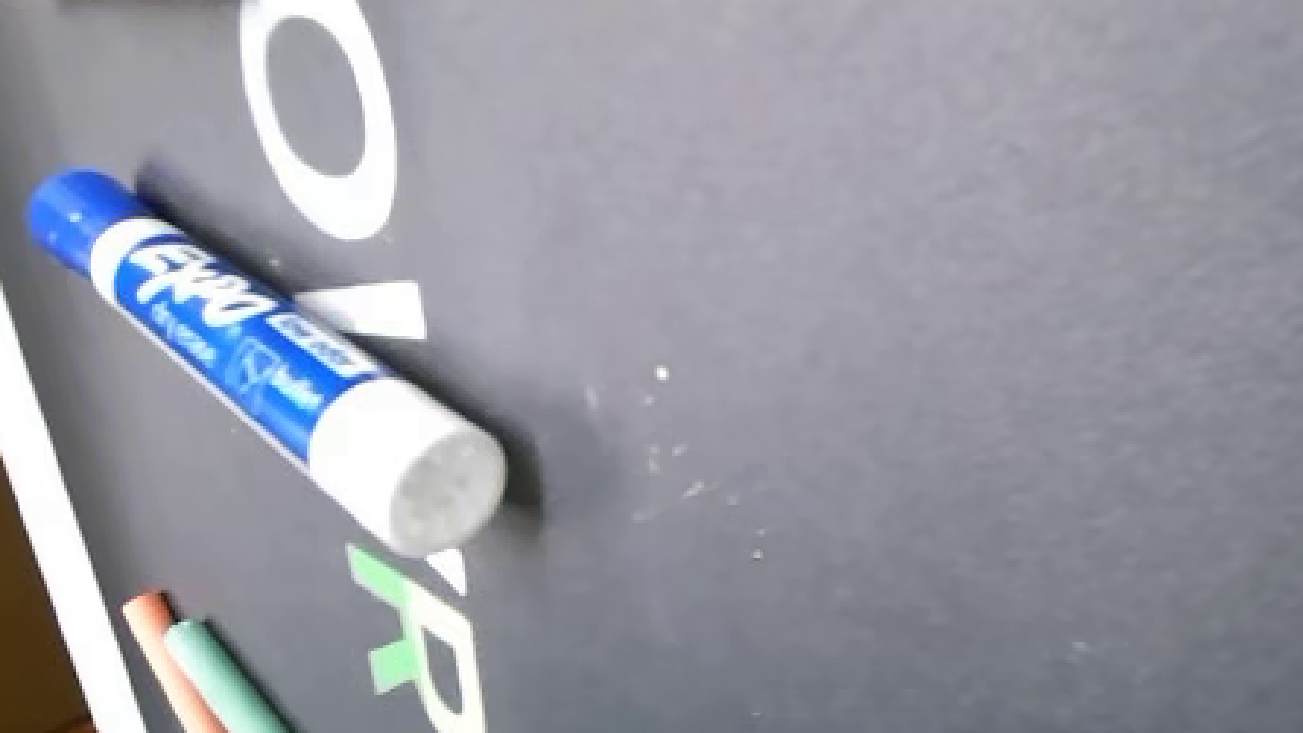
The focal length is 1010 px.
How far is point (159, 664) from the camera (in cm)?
26.6
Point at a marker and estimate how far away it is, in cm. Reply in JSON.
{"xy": [407, 465], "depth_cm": 12.4}
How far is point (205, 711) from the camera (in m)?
0.26
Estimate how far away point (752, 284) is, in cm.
9.9
